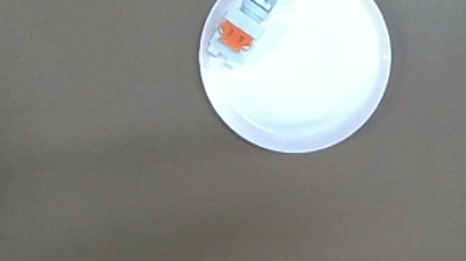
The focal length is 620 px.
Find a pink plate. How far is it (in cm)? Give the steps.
Location: (322, 89)
Edges: (199, 57), (390, 57)
Size in the image = 390 - 199 = 191 px
Physical size ≈ 18.4 cm
Distance from the camera = focal length · physical size / size in the image = 620 · 18.4 / 191 = 59.7 cm
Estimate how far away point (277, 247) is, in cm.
63.5
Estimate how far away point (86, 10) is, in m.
0.604
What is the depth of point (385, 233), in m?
0.631
